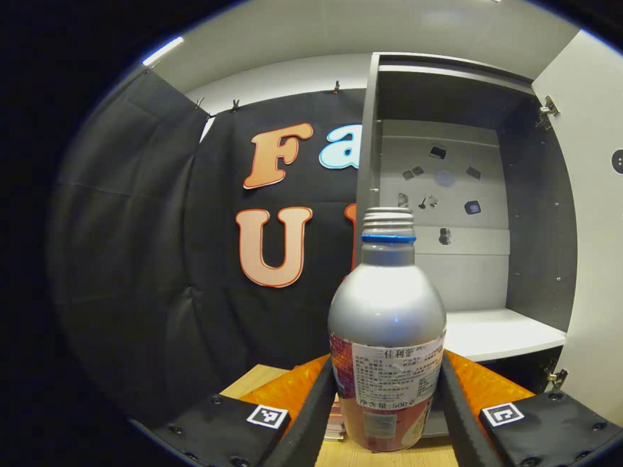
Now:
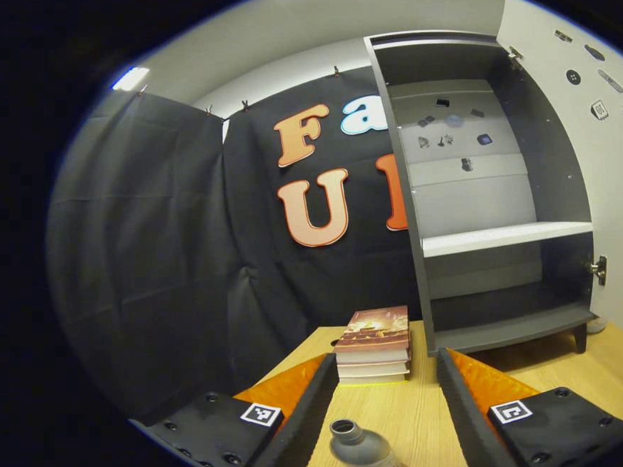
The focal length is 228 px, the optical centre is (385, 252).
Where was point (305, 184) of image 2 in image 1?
[265, 215]
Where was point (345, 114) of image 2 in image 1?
[328, 141]
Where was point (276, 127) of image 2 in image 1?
[255, 139]
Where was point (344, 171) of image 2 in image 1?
[308, 211]
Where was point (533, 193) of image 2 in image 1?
[509, 279]
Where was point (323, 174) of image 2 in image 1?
[286, 209]
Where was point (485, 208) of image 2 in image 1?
[452, 287]
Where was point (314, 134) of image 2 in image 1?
[288, 158]
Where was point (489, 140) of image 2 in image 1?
[477, 209]
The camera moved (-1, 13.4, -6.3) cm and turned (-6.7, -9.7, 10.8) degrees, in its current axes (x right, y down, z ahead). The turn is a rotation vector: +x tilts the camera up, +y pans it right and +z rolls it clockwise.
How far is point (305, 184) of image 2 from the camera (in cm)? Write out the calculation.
Match in image 1: (265, 215)
Lens distortion: too large to triangulate
Estimated depth ≈ 79.4 cm
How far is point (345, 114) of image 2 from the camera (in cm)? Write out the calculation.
Match in image 1: (328, 141)
Lens distortion: too large to triangulate
Estimated depth ≈ 76.8 cm
